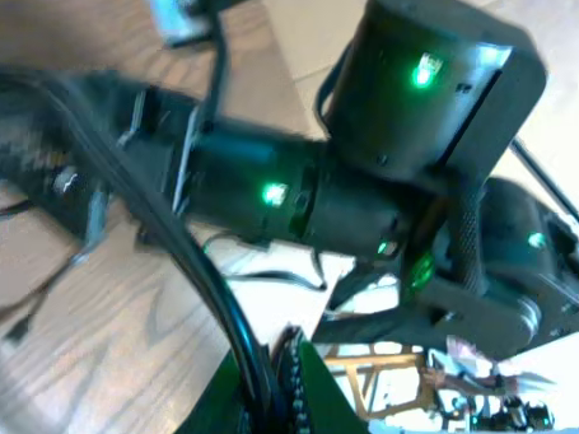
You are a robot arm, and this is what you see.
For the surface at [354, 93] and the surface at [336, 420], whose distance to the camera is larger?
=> surface at [354, 93]
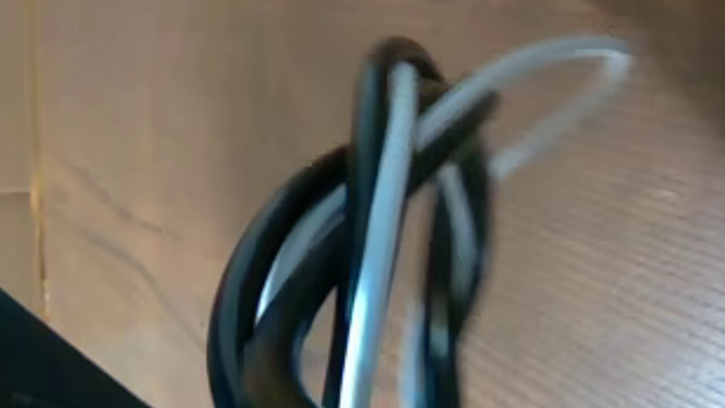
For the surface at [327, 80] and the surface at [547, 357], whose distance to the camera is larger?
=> surface at [327, 80]
